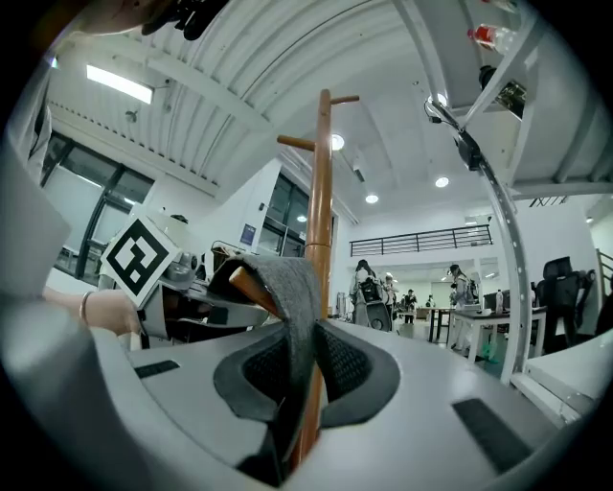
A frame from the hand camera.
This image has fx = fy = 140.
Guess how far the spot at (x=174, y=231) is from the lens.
About 68.4 inches.

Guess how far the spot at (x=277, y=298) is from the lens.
About 3.5 inches.

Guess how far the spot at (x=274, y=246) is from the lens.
About 160.4 inches.

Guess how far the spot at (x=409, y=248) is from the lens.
About 184.1 inches.

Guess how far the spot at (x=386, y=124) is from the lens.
About 107.1 inches.

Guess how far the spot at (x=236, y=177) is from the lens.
About 78.2 inches.

